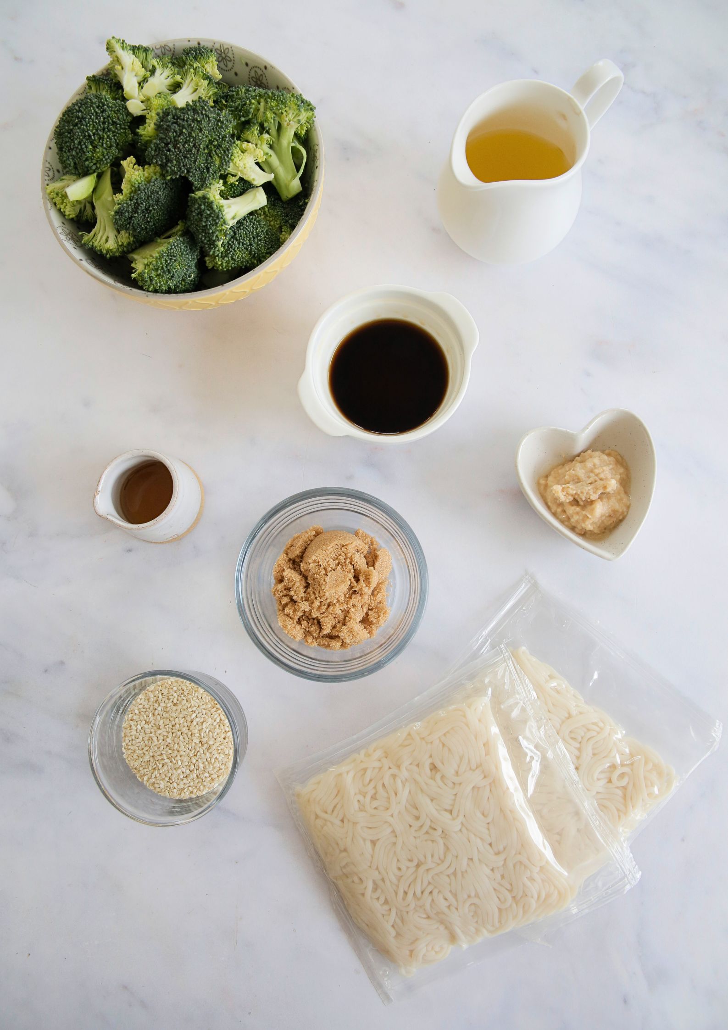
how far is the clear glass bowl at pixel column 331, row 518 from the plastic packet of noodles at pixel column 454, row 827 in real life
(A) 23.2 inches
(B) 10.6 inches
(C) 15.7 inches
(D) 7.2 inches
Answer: D
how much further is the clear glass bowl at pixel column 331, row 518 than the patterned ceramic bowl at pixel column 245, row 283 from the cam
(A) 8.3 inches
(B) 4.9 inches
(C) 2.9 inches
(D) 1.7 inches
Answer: C
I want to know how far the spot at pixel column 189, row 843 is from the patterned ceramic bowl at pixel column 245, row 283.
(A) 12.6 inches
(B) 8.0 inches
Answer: A
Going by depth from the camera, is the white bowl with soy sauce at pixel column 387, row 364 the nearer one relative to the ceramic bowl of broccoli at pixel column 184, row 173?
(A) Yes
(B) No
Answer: B
